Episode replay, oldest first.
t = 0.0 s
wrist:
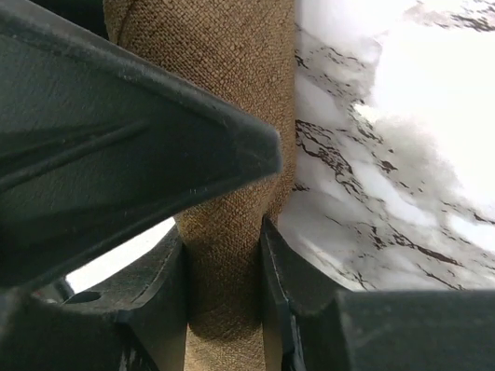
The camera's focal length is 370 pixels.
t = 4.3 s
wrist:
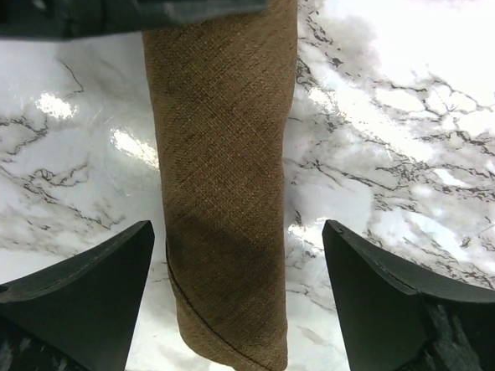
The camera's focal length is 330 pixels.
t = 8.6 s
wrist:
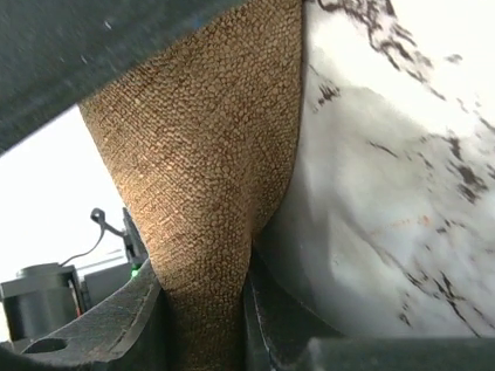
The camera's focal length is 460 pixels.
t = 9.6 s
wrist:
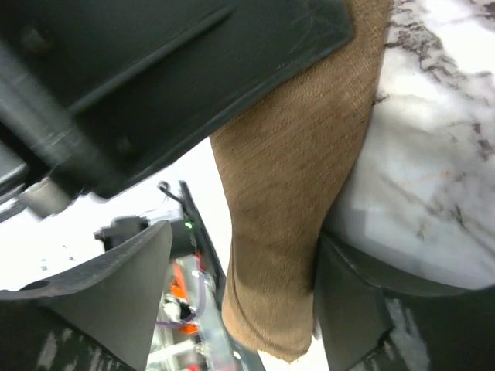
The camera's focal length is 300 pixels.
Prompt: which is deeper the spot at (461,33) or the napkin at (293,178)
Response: the napkin at (293,178)

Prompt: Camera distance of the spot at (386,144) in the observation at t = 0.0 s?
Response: approx. 4.6 inches

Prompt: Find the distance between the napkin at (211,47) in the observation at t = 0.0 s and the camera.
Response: approx. 3.8 inches

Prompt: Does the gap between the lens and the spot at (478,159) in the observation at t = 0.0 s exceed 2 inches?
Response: yes

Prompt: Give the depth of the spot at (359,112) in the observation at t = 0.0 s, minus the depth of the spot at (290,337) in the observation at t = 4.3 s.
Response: -3.0 inches

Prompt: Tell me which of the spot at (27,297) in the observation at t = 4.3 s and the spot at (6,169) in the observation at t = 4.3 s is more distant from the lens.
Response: the spot at (6,169) in the observation at t = 4.3 s

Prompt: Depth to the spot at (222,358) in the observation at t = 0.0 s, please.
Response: approx. 5.2 inches

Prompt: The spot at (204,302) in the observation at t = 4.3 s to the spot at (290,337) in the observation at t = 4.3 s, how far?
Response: approx. 3.2 inches

